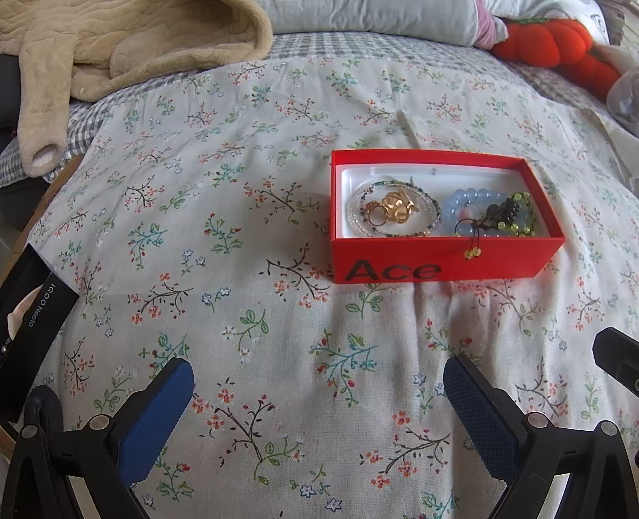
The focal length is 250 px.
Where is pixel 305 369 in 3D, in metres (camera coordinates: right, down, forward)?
(-0.010, 0.069, 0.190)

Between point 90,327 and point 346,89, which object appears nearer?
point 90,327

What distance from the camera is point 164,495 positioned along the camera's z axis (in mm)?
131

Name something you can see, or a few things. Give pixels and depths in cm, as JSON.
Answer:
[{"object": "flowered bedspread", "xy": [280, 200], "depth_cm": 27.5}, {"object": "red box", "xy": [439, 260], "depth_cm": 19.1}]

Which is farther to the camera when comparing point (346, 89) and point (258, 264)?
point (346, 89)

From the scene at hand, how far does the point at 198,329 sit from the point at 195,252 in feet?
0.246

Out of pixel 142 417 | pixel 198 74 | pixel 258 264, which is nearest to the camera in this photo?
pixel 142 417

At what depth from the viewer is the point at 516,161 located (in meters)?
0.208

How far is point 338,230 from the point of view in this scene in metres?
0.198

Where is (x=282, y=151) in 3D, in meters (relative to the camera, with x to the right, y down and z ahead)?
(-0.044, -0.137, 0.320)

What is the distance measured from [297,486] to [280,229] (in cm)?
20.1

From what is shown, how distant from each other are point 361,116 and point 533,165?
24.9 cm

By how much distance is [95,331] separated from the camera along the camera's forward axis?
0.203m

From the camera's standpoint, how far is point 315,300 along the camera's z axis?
216 millimetres

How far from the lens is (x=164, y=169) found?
0.315 metres

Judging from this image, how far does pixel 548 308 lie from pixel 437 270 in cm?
11.0

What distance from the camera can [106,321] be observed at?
0.208 meters

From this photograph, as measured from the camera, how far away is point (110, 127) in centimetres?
43.4
